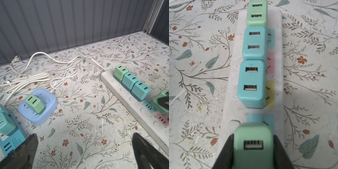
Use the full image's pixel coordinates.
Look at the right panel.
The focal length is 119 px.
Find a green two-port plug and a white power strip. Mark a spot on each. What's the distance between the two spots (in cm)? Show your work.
Green two-port plug: at (253, 151), depth: about 7.4 cm
White power strip: at (232, 102), depth: about 15.6 cm
Offset across the image: about 3.0 cm
Depth offset = 15.6 - 7.4 = 8.2 cm
Distance = sqrt(offset across the image^2 + depth offset^2) = sqrt(3.0^2 + 8.2^2) = 8.7 cm
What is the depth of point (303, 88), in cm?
18.2
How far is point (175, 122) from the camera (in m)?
0.185
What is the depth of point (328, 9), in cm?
23.3
